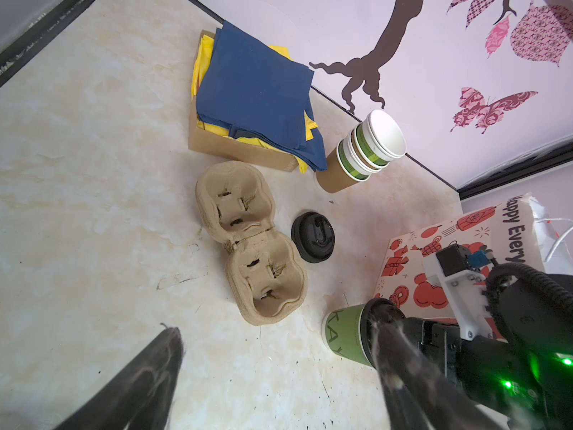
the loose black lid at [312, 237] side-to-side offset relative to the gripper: Right 6.9 cm.
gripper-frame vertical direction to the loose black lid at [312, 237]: Down.
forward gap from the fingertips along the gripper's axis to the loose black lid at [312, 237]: 29.9 cm.
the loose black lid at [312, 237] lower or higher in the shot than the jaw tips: Higher.
